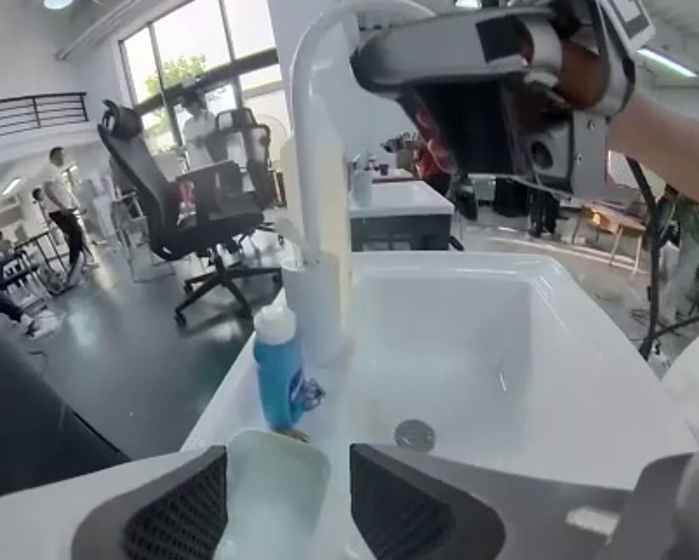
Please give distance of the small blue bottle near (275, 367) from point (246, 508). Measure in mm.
106

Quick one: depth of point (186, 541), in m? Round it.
0.04

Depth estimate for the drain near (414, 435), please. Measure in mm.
346

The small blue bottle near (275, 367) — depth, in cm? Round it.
17

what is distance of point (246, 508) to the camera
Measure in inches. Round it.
5

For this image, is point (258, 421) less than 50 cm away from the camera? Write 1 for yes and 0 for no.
1

